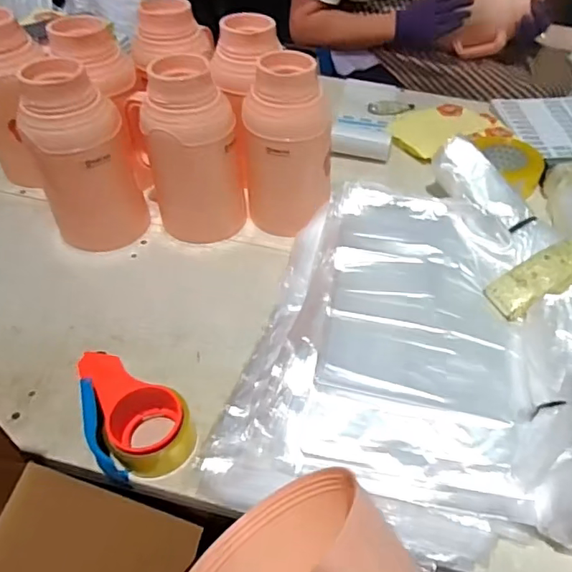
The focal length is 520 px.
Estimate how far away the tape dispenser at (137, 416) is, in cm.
59.5
